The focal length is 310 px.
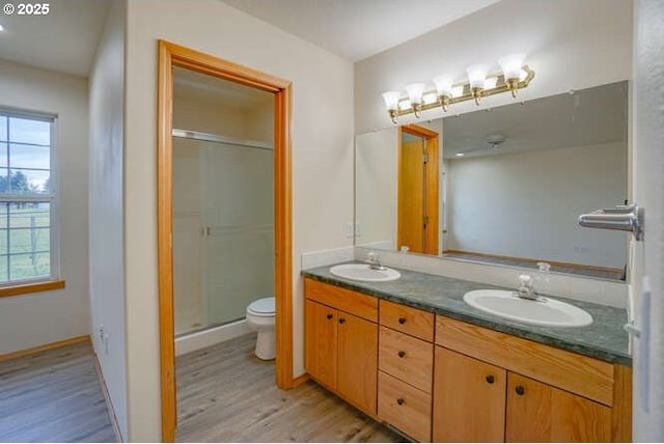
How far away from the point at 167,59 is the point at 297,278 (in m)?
1.51

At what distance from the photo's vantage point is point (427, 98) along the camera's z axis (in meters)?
2.07

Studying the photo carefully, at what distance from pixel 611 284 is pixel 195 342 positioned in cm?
298

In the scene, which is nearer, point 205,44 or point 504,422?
point 504,422

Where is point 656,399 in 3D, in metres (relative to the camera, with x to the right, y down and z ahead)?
(0.39, 0.21, 0.37)

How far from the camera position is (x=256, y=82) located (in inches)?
76.7

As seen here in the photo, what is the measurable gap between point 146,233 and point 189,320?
193 centimetres

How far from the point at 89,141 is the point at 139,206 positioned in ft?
6.48

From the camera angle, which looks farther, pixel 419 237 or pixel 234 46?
pixel 419 237

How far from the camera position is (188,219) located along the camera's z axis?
3.32 m

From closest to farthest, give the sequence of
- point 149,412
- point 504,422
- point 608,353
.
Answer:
point 608,353 < point 504,422 < point 149,412

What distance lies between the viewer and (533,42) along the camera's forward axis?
1.63 metres

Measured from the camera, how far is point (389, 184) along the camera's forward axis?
242cm

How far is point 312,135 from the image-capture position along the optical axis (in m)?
2.26

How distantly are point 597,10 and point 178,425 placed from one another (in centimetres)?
308

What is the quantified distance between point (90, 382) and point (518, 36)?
11.9 ft

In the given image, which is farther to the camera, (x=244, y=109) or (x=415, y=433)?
(x=244, y=109)

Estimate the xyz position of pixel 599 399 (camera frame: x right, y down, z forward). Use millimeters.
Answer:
(899, 599, 1031)

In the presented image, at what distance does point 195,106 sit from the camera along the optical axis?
3494 mm

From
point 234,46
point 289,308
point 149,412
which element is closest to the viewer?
point 149,412

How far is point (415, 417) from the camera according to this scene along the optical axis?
5.13 ft

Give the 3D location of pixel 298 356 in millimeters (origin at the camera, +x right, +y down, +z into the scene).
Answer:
(-246, 980, 2234)

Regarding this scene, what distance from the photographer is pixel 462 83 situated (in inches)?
75.0
